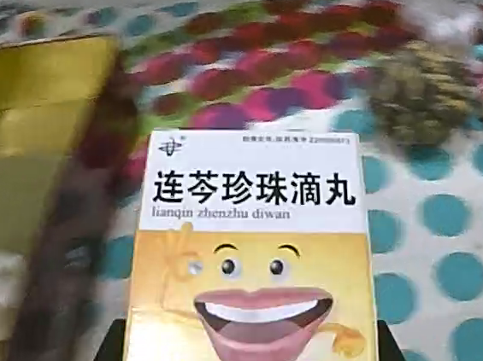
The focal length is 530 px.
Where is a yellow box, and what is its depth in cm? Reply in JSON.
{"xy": [249, 346], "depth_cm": 10.2}
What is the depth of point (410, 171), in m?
0.249
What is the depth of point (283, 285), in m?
0.108
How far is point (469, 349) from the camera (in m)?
0.190
